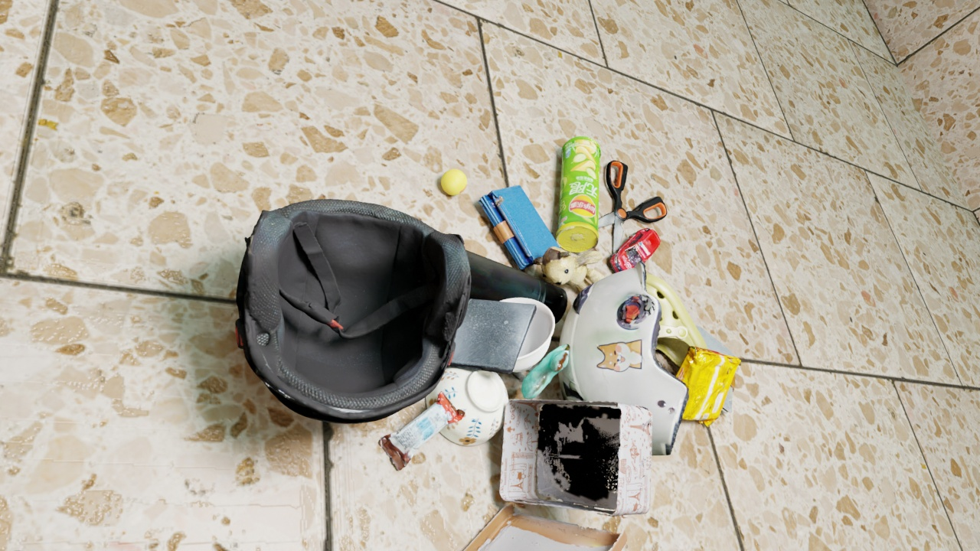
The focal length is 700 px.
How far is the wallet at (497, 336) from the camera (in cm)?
92.5
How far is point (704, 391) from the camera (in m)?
1.107
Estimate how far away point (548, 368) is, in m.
0.907
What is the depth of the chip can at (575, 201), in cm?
121.4
